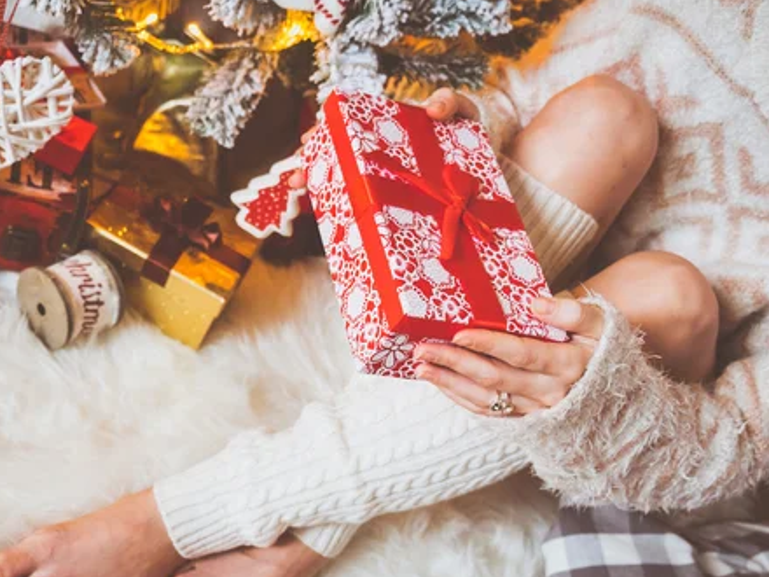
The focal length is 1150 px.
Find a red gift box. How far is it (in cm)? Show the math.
Pixel: (418, 229)
Edges: (341, 93), (471, 327)
Size in the image = sqrt((471 - 341)^2 + (327 - 93)^2) = 268 px
True size ≈ 19.9 cm
Distance = focal length * true size / size in the image = 1150 * 19.9 / 268 = 85.4 cm
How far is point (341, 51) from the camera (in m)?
1.029
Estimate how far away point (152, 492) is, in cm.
102.6
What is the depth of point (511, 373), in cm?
82.3
